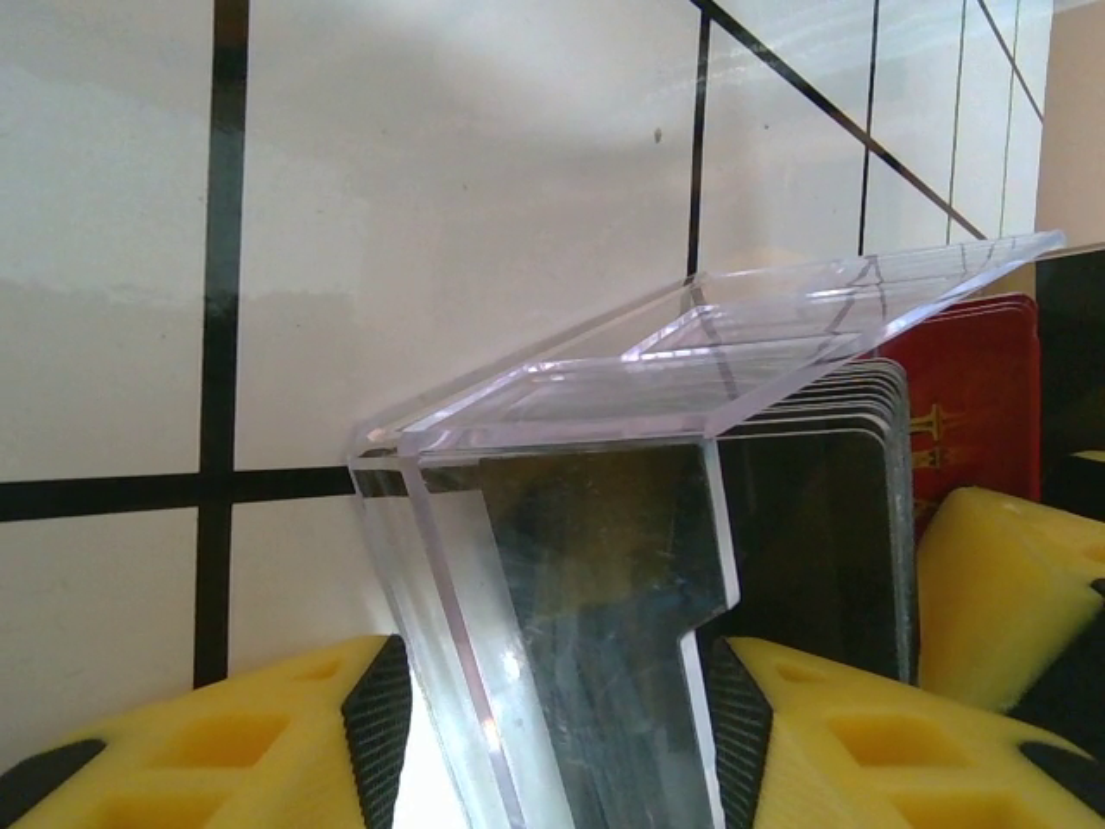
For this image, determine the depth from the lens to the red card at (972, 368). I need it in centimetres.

approx. 10.5 cm

